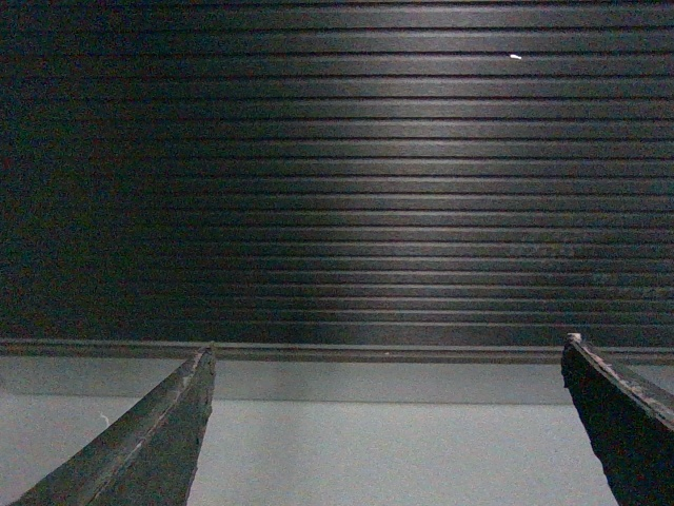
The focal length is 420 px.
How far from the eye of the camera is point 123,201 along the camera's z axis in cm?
52.9

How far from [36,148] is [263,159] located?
26.9cm

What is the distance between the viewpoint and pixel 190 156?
50.2 cm

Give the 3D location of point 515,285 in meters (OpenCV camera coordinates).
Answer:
(0.235, 0.032, 0.581)

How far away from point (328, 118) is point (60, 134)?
31.3 centimetres

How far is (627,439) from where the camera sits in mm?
79

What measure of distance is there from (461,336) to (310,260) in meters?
0.251

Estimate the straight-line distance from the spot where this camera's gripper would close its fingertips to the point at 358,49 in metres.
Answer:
0.428

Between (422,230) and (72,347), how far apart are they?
547 mm

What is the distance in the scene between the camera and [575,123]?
475mm

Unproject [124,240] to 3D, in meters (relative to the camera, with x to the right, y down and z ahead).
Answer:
(-0.290, -0.028, 0.554)

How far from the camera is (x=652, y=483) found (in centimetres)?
7.2

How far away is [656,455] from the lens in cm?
7.1

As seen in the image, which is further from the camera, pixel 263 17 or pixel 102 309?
pixel 102 309

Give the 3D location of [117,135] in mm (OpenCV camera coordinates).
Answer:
(-266, -148, 491)

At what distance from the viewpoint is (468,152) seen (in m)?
0.496

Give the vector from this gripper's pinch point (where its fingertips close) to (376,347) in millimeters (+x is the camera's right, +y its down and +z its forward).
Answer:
(38, 105, 532)

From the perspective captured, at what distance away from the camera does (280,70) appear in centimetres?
46.1

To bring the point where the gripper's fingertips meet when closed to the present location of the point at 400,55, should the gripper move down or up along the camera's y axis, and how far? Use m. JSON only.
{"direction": "up", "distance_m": 0.244}

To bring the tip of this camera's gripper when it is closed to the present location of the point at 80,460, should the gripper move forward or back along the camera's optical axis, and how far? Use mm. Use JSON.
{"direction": "back", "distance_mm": 37}

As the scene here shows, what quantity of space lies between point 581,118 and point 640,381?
1.576 ft

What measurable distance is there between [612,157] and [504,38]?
0.190 metres

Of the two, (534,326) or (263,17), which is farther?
(534,326)

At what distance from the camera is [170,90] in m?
0.470
